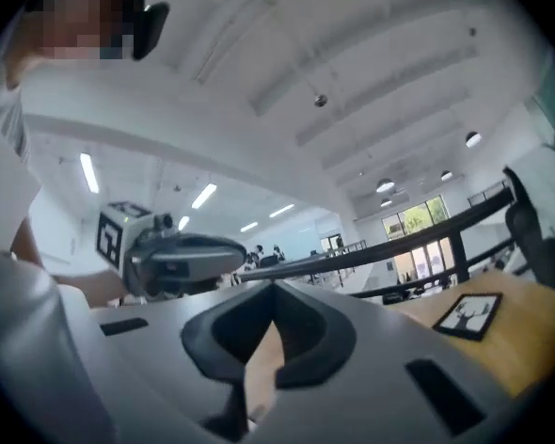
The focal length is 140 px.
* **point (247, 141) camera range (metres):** 1.82
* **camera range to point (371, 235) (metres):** 4.73
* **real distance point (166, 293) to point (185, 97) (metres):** 2.09
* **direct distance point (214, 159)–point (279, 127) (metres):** 1.99
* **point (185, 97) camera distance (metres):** 1.13
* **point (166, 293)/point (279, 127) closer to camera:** point (166, 293)
